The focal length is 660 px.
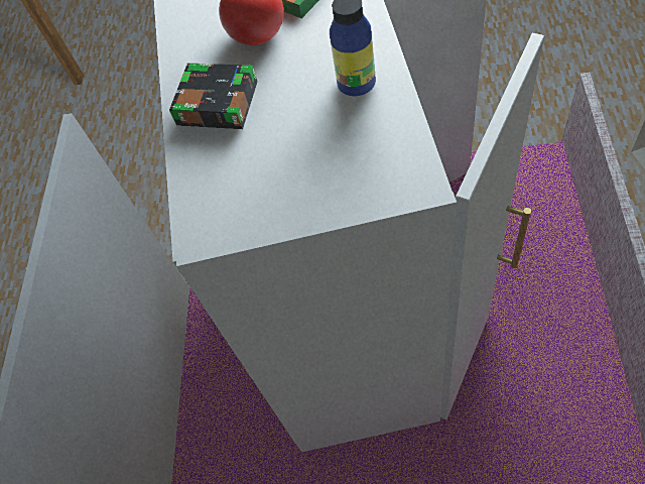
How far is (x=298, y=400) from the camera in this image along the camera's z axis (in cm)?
103.8

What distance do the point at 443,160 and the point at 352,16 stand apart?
34.58 inches

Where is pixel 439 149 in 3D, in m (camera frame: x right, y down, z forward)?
(0.257, -0.202, 1.441)

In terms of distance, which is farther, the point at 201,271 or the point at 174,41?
the point at 174,41

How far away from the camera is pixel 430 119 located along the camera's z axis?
1.34 m

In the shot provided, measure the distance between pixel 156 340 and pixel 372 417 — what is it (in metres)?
0.90

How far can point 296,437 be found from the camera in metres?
1.20

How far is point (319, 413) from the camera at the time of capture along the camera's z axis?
1.11 meters

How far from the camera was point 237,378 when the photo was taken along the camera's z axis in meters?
1.39

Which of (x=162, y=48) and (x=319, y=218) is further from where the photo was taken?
(x=162, y=48)

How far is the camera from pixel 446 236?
69.0 cm

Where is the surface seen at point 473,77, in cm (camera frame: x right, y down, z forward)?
(29.8, -32.6, 130.1)

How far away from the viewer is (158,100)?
2.84m

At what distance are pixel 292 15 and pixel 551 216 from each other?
908 millimetres

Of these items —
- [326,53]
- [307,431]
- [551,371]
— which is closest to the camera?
[326,53]

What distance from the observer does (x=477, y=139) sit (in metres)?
2.50

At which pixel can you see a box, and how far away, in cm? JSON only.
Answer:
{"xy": [214, 96], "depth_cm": 71.6}

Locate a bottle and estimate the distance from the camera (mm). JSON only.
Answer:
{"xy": [352, 47], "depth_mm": 665}

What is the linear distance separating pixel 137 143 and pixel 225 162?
2.15 meters
